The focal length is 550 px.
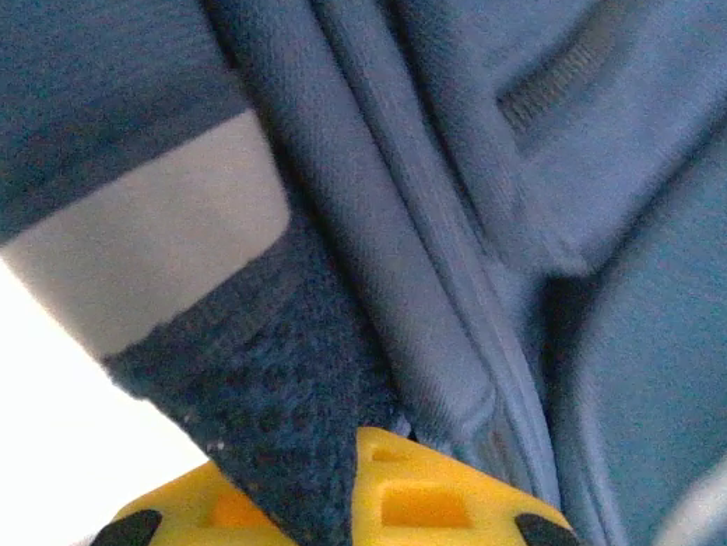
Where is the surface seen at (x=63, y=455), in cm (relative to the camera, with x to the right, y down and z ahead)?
(-8.5, 5.2, 15.3)

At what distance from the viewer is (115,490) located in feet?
0.53

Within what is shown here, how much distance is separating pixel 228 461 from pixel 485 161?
72 mm

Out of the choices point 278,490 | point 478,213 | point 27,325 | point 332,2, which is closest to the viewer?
point 278,490

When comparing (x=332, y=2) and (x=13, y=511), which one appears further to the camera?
(x=13, y=511)

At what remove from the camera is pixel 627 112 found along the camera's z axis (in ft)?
0.42

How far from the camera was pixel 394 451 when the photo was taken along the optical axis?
0.269 ft

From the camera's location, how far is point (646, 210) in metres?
0.14

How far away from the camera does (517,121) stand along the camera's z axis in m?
0.11

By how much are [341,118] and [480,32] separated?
0.04 metres

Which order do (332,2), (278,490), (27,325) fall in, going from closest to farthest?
(278,490)
(332,2)
(27,325)

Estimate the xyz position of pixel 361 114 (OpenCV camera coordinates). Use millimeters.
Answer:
(0, -26, 88)

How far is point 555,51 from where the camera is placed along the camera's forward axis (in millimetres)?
118

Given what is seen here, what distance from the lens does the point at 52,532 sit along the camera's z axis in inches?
6.14

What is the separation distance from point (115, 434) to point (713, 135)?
183 mm

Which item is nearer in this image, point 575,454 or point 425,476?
point 425,476

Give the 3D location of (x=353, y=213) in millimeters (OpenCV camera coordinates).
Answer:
(-2, -9, 86)

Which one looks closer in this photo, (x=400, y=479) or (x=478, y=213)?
(x=400, y=479)

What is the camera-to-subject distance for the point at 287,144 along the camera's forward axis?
0.08 metres

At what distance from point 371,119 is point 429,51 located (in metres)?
0.02

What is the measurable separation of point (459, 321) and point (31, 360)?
11.5cm

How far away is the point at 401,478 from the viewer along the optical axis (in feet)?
0.24

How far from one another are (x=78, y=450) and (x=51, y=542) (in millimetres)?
29
